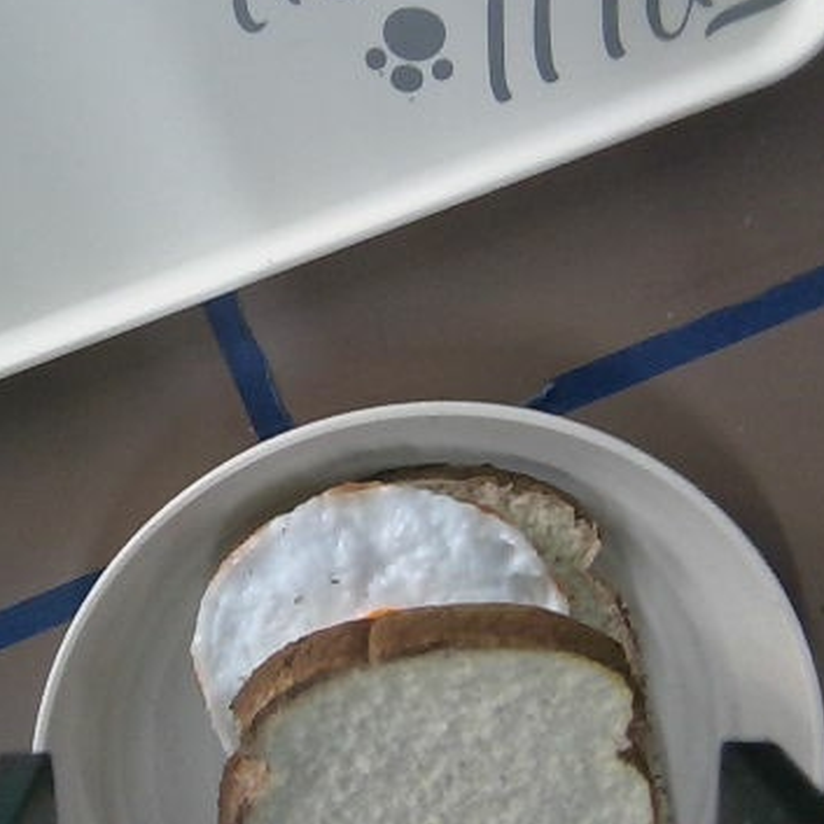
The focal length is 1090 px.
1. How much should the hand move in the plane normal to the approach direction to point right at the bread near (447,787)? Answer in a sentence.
The move is 0.022 metres to the right and 0.045 metres down.
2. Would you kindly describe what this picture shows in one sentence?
A round, light-coloured dish holds slices of bread with what looks like a fried egg between them, next to a white tray with a grey paw print, on a brown surface with blue tape lines.
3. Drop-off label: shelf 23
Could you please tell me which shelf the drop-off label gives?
Shelf 23
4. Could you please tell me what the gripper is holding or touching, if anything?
The gripper doesn't appear to be holding anything.
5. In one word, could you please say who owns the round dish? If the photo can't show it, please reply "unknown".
Unknown
